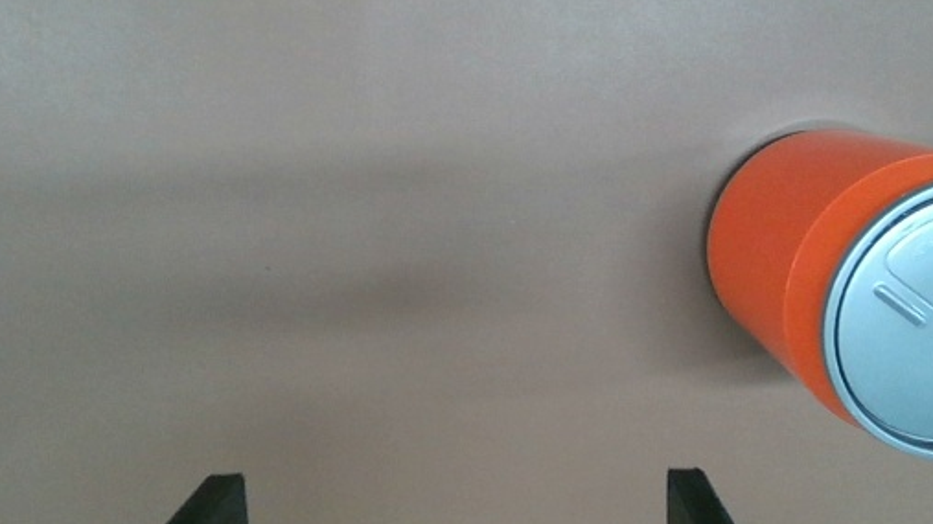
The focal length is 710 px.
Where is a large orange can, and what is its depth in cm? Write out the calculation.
Pixel: (911, 274)
Endpoints: (875, 434), (931, 147)
Span in the image = sqrt((931 - 875)^2 + (434 - 147)^2) = 292 px
Physical span ≈ 16.8 cm
Distance from the camera = focal length * physical span / span in the image = 710 * 16.8 / 292 = 40.8 cm
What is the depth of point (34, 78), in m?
0.556
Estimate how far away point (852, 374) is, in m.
0.393
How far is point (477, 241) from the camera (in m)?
0.585
